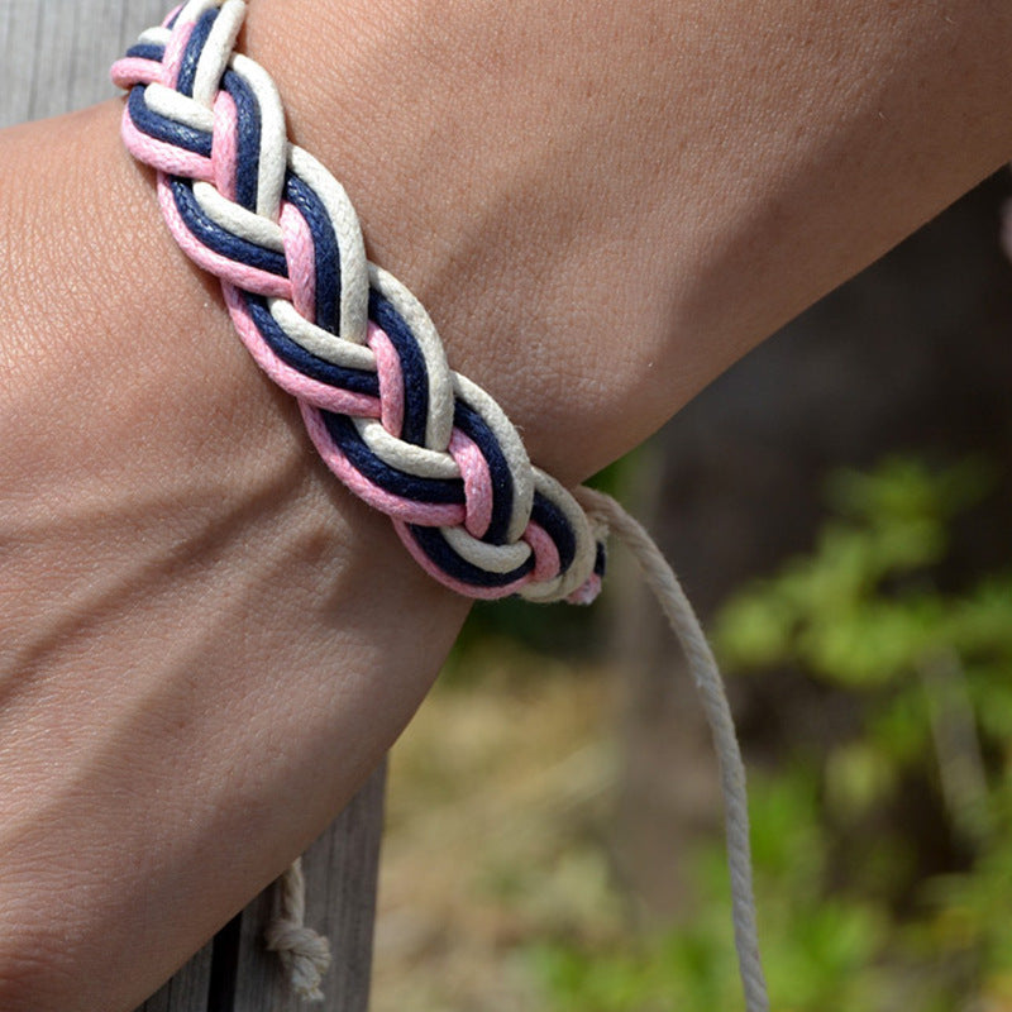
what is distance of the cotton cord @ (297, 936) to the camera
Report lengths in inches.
Relative to the camera, the cotton cord @ (297, 936) sits at a depth of 7.5 inches.

